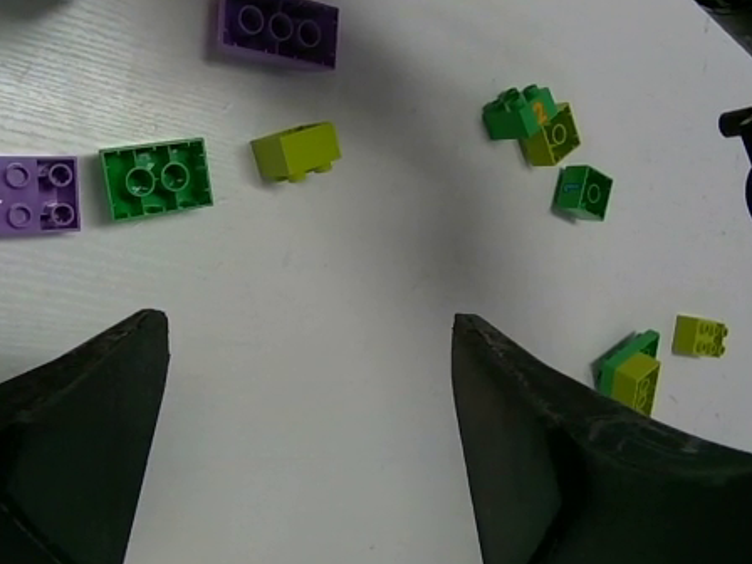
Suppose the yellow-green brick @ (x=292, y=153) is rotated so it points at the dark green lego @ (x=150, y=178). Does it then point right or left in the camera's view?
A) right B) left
B
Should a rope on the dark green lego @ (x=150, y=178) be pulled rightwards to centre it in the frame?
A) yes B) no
A
